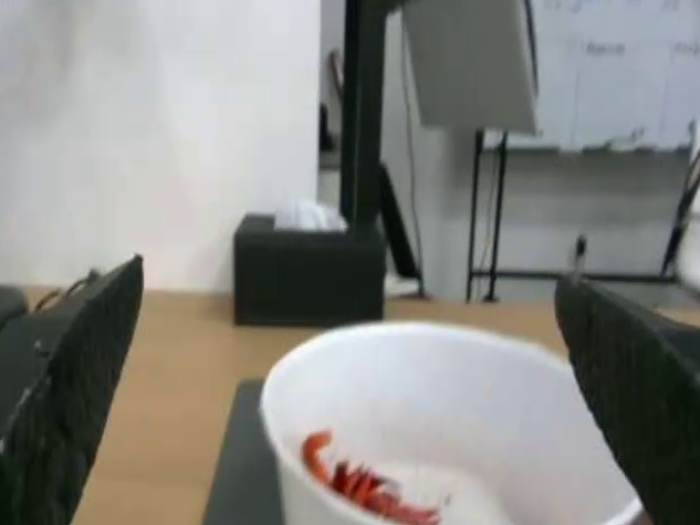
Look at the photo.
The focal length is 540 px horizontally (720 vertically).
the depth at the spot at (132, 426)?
48 cm

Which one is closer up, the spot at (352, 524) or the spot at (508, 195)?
The spot at (352, 524)

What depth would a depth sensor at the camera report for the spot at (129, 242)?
81 cm

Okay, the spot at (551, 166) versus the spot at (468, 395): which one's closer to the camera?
The spot at (468, 395)

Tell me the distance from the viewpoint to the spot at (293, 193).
81 cm

